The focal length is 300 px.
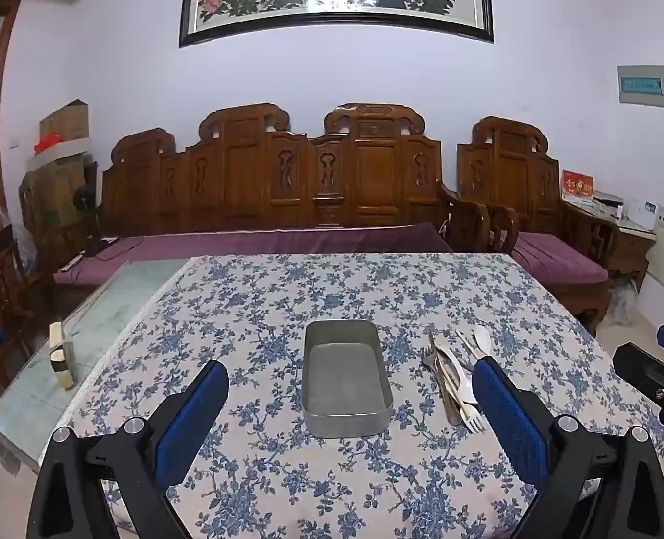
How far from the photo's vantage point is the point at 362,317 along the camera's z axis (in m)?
0.630

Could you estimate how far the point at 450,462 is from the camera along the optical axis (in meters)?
0.312

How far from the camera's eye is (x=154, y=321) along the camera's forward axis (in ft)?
2.017

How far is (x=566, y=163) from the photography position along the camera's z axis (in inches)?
54.17

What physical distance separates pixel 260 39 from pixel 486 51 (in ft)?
4.166

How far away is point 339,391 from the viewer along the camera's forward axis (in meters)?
0.446

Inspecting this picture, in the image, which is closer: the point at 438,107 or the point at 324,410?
the point at 324,410

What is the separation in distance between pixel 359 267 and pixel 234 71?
4.467 feet

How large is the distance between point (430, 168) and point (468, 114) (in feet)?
1.338

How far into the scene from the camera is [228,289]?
2.452ft

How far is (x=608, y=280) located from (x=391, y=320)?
122.3 centimetres

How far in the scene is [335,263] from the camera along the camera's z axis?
2.840ft

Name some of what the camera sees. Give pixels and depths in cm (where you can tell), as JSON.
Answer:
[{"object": "carved wooden sofa", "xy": [302, 188], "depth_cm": 151.6}, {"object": "blue floral cloth", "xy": [350, 482], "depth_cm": 30.2}, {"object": "empty grey metal tray", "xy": [345, 379], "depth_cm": 46.8}, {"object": "small wooden block", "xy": [62, 354]}]

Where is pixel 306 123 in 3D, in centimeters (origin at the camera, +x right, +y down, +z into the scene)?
(-14.4, -77.3, 146.6)

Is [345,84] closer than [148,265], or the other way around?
[148,265]

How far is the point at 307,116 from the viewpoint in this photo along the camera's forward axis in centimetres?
144.9

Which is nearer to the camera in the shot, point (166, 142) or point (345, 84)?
point (345, 84)

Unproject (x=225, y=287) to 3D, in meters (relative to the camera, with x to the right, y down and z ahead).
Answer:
(-0.281, 0.047, 0.754)
